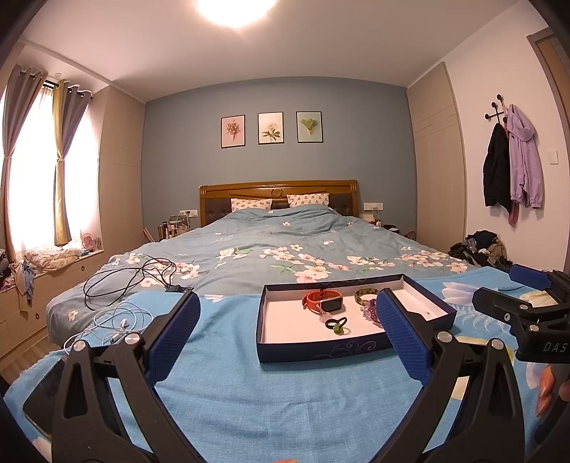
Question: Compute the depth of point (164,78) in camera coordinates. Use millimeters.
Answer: The depth is 1830 mm.

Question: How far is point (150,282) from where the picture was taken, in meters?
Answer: The camera is 0.689 m from point (150,282).

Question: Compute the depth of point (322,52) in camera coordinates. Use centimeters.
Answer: The camera is 170.9 cm from point (322,52).

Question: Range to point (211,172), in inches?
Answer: It's about 95.6 in away.

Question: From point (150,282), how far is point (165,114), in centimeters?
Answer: ~262.1 cm

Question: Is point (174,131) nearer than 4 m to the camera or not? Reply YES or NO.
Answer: YES.

